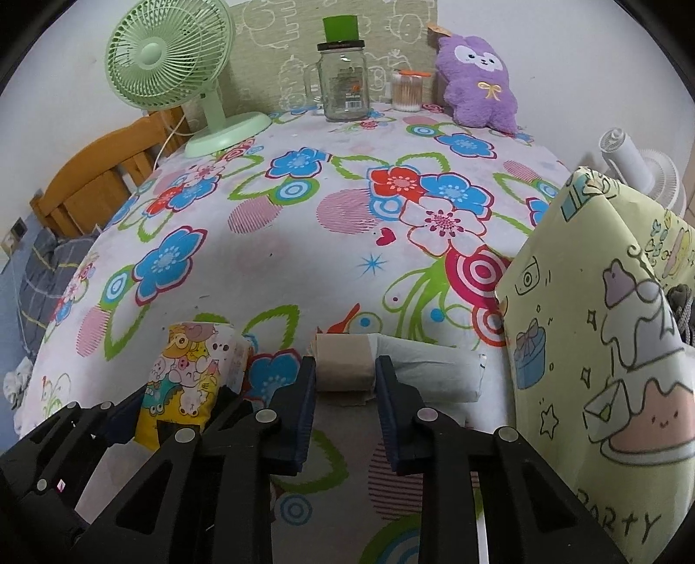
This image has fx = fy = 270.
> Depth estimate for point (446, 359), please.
Looks like 4.9 in.
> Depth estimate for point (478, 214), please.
Looks like 7.8 in.
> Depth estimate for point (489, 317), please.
Looks like 5.6 in.
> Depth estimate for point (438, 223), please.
Looks like 7.6 in.
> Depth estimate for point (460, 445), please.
Looks like 2.4 in.
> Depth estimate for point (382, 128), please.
Looks like 12.9 in.
